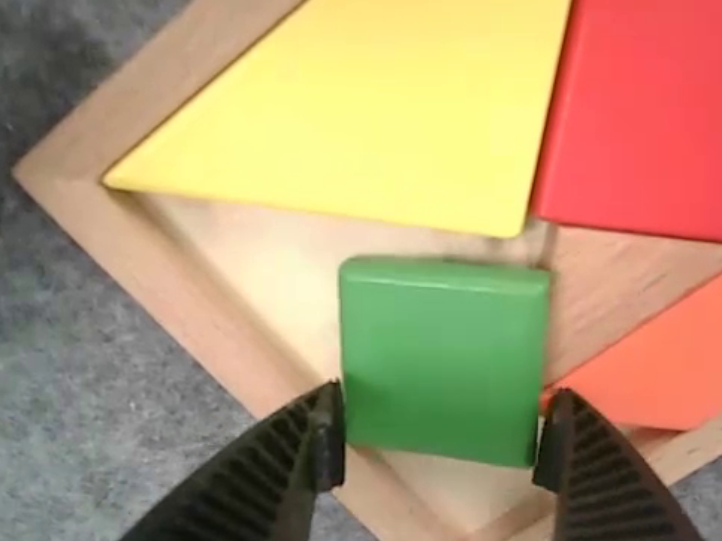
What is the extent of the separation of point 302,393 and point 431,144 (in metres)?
0.048

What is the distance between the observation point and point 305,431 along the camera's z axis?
11.2 cm

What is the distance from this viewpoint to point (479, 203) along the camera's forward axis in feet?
0.370

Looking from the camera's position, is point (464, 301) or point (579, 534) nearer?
point (579, 534)

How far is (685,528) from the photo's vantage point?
0.277 feet

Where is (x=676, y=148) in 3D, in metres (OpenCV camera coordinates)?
(0.051, -0.020, 0.110)

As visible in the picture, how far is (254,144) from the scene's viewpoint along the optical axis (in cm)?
11.1

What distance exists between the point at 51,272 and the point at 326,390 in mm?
57

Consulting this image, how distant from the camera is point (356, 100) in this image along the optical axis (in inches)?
4.30

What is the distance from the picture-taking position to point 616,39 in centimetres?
10.5

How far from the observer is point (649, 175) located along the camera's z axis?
0.365ft

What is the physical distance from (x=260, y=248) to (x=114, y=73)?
1.46 inches

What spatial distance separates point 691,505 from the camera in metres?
0.148

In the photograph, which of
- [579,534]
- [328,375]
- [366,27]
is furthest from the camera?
[328,375]

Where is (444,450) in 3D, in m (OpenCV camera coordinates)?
(0.015, 0.033, 0.123)

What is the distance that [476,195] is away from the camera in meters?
0.112

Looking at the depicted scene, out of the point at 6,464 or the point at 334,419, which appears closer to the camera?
the point at 334,419

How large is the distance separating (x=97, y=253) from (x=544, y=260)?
79 mm

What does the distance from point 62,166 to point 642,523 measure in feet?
0.337

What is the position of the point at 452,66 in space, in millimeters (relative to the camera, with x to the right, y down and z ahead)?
(14, -32, 107)

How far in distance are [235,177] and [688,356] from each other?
3.43 inches

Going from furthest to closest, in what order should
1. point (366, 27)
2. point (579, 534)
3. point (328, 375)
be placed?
point (328, 375) > point (366, 27) > point (579, 534)

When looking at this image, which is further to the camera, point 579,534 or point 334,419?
point 334,419
